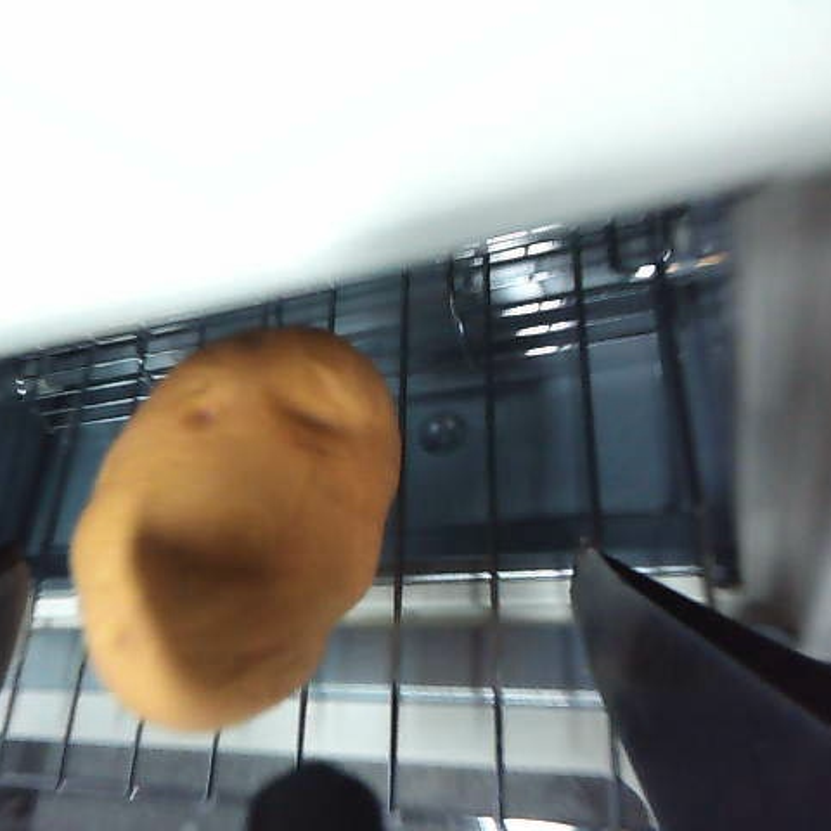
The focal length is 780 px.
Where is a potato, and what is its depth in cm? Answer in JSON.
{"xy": [232, 520], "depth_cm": 14.9}
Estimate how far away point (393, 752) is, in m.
0.249
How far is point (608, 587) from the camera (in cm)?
11.9
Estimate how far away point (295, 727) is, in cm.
26.8
